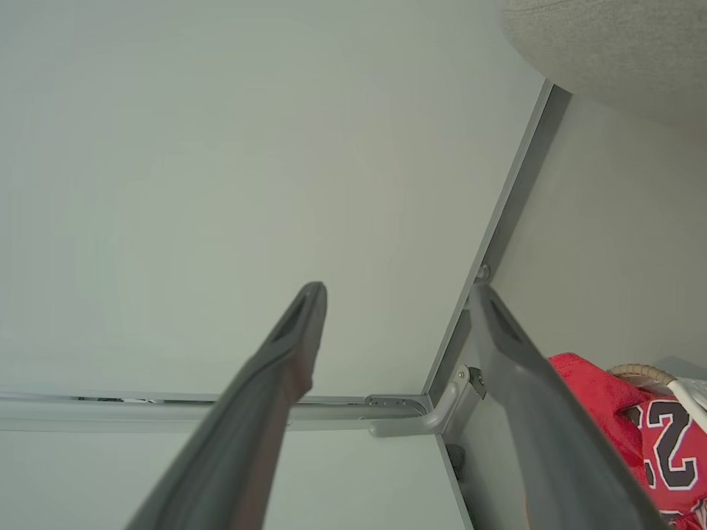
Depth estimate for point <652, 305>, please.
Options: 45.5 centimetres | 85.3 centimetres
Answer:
45.5 centimetres
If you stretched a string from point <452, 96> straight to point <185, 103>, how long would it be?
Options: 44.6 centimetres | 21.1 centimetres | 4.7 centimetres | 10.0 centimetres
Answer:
44.6 centimetres
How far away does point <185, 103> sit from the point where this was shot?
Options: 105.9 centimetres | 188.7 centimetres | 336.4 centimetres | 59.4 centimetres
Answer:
59.4 centimetres
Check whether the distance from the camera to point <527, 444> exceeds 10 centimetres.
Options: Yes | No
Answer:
No
